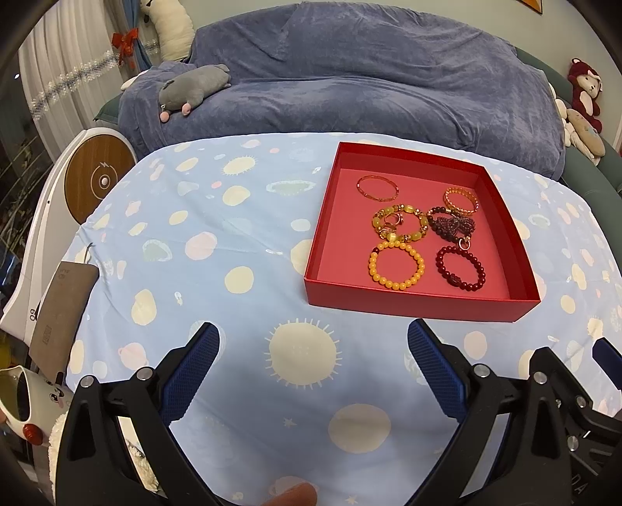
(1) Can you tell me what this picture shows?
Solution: Black gripper jaws reach over a table with a light blue patterned cloth and an open red box of bracelets, with a covered couch and stuffed toys behind it.
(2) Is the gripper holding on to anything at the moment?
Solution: No, its jaws are open with nothing held between them.
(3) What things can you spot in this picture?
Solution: Red box, bracelets, patterned cloth, couch, stuffed toys, curtain, gripper jaws
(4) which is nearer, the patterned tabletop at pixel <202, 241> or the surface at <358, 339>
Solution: surface at <358, 339>
